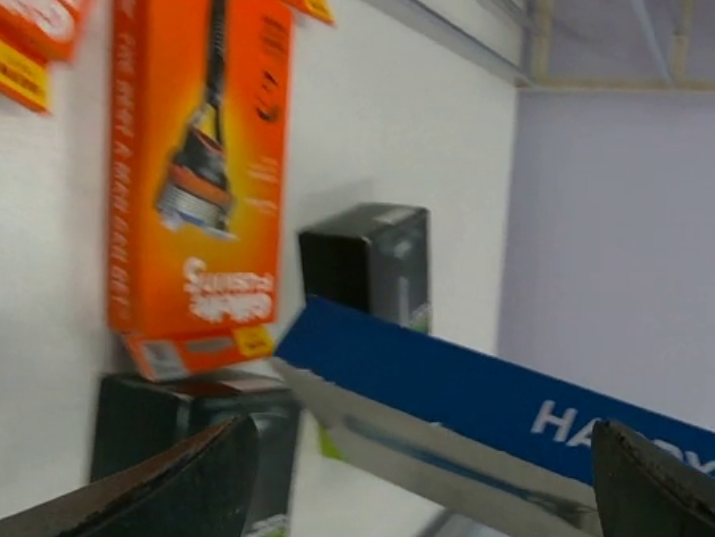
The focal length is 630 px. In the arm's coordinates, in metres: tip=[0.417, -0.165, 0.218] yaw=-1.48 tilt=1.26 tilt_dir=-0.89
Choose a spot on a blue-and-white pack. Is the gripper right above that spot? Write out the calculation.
Blue-and-white pack: at (484, 435)
Where the gripper would land: left of the picture
Error right in the picture ≈ 0.061 m
Error up in the picture ≈ -0.031 m
Picture right, in the arm's axes = (cos(yaw), sin(yaw)) = (cos(-1.48), sin(-1.48)) = (0.091, -0.996)
Picture up, in the arm's axes = (-sin(yaw), cos(yaw)) = (0.996, 0.091)
Move = error right · picture right + error up · picture up = 0.061 · (0.091, -0.996) + (-0.031) · (0.996, 0.091) = (-0.025, -0.064) m
New position = tip + move = (0.417, -0.165) + (-0.025, -0.064) = (0.392, -0.229) m
Distance to move = √((-0.025)² + (-0.064)²) = 0.069 m
Lined up (within 0.02 m)? 0.069 ≥ 0.02, so no
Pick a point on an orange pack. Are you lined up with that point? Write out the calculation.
Orange pack: at (201, 62)
Where the gripper would land: left of the picture
Error right in the picture ≈ 0.126 m
Error up in the picture ≈ 0.101 m
Picture right, in the arm's axes = (cos(yaw), sin(yaw)) = (cos(-1.48), sin(-1.48)) = (0.091, -0.996)
Picture up, in the arm's axes = (-sin(yaw), cos(yaw)) = (0.996, 0.091)
Move = error right · picture right + error up · picture up = 0.126 · (0.091, -0.996) + 0.101 · (0.996, 0.091) = (0.112, -0.116) m
New position = tip + move = (0.417, -0.165) + (0.112, -0.116) = (0.529, -0.281) m
Distance to move = √(0.112² + (-0.116)²) = 0.161 m
Lined up (within 0.02 m)? 0.161 ≥ 0.02, so no
